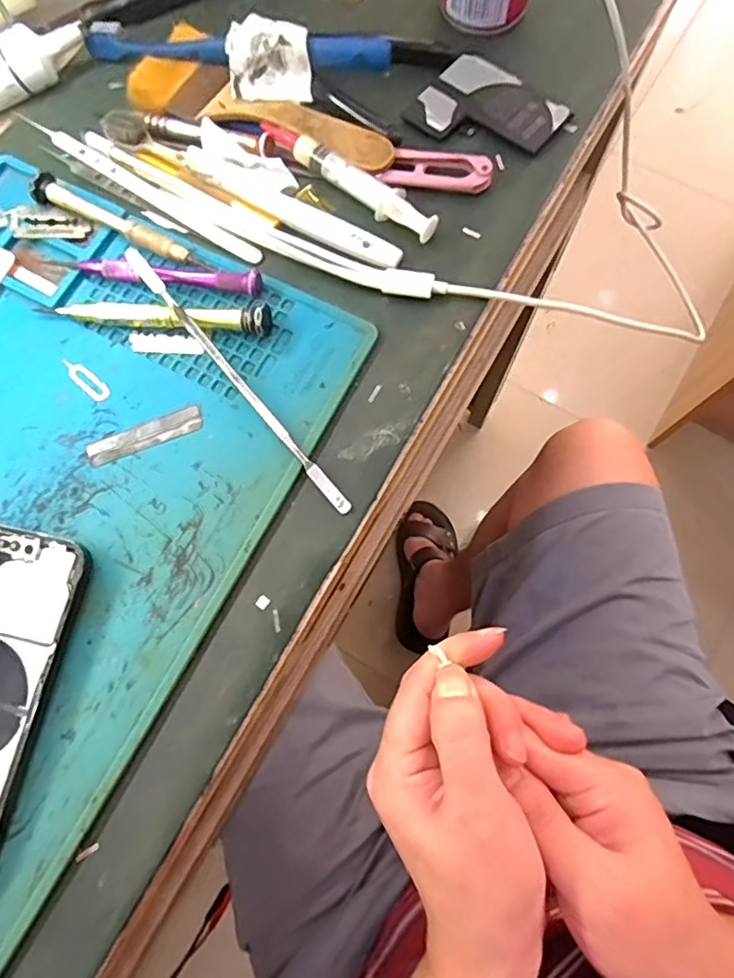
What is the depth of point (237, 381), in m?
0.28
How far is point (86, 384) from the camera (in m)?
0.29
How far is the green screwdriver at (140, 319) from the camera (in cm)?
29.2
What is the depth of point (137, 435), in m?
0.28
